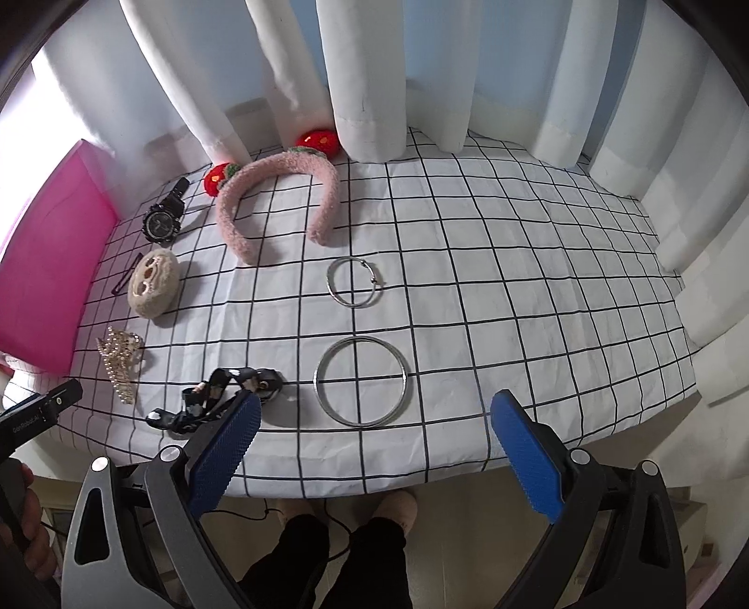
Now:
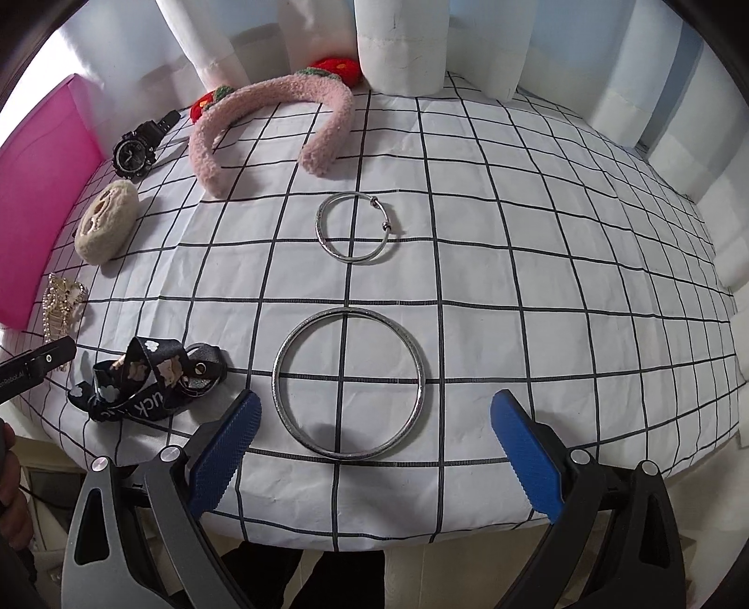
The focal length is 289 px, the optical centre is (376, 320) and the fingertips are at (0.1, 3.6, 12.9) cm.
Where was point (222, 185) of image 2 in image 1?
[253, 256]
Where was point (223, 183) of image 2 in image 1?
[253, 254]
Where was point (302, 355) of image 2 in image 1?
[331, 368]
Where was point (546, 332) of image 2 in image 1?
[486, 336]
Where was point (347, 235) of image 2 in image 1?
[349, 288]
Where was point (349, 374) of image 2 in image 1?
[362, 376]
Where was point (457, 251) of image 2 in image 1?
[420, 291]
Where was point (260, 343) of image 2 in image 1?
[303, 364]
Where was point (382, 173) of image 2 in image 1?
[366, 239]
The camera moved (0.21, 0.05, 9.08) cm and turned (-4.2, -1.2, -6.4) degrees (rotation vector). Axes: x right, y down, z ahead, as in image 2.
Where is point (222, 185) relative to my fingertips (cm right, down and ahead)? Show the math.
In image 1: (253, 256)
Lens distortion: too large to triangulate
Depth ≈ 16.8 cm
Right of the camera ≈ -11.0 cm
Down from the camera ≈ -9.6 cm
Offset = (right, down, depth) - fingertips = (-11.0, -9.6, 16.8) - (0.1, 3.6, 12.9) = (-11.1, -13.2, 3.9) cm
Is that point where the fingertips would close? no
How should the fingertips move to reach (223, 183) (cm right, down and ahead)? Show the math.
In image 1: (253, 254)
Lens distortion: too large to triangulate
Depth ≈ 16.9 cm
Right of the camera ≈ -11.0 cm
Down from the camera ≈ -9.8 cm
Offset = (right, down, depth) - fingertips = (-11.0, -9.8, 16.9) - (0.1, 3.6, 12.9) = (-11.1, -13.4, 4.0) cm
Is that point where the fingertips would close? no
